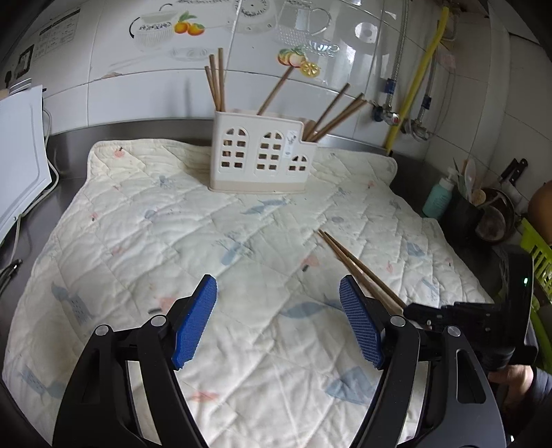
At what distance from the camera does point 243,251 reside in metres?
0.261

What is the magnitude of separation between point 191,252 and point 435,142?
760mm

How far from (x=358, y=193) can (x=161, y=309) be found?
0.464 metres

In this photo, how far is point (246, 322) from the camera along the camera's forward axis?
0.184m

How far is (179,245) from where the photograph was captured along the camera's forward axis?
0.798 ft

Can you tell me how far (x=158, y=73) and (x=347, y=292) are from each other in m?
0.482

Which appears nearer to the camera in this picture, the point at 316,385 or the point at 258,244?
the point at 316,385

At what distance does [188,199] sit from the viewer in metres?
0.331

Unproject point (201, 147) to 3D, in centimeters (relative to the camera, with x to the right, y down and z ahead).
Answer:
(-15.0, -14.8, 37.9)

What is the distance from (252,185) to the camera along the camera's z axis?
14.96 inches

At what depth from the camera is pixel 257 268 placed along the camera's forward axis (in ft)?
0.796

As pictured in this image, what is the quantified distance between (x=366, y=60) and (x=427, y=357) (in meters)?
0.567

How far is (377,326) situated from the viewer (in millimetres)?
69

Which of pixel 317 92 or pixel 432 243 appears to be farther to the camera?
pixel 317 92

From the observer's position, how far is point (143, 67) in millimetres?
278

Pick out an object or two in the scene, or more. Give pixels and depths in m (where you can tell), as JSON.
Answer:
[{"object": "green basket", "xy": [538, 252]}, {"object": "white house-shaped utensil holder", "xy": [262, 154], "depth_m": 0.349}, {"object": "yellow hose", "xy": [417, 82], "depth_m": 0.369}, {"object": "white appliance", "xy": [21, 154]}, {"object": "teal bottle", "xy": [438, 199], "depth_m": 0.463}]

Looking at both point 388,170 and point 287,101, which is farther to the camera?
point 388,170

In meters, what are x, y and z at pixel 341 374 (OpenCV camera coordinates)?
(0.058, 0.138, 0.151)
